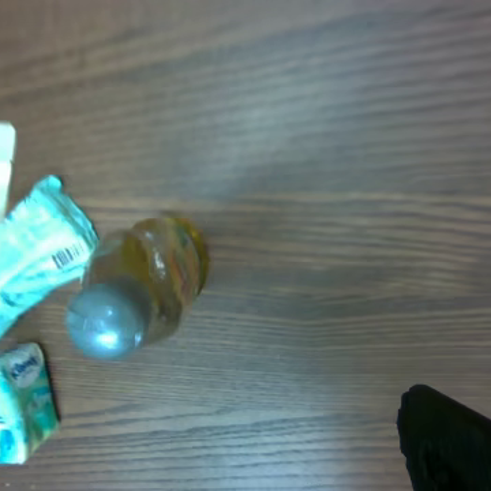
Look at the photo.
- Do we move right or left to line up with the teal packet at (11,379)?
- Left.
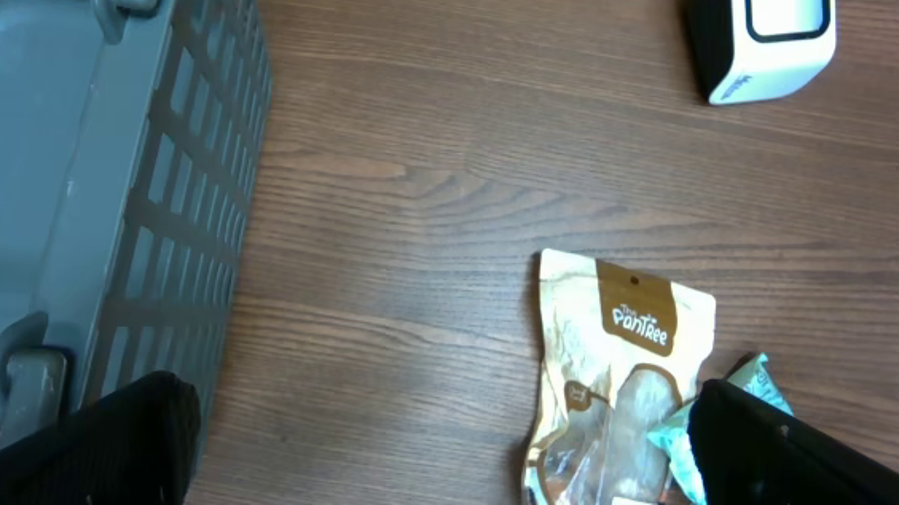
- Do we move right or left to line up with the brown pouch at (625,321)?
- Right.
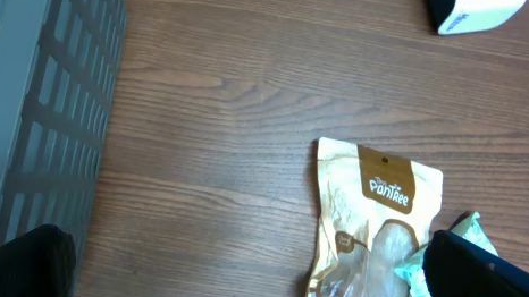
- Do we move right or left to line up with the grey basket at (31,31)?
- Left.
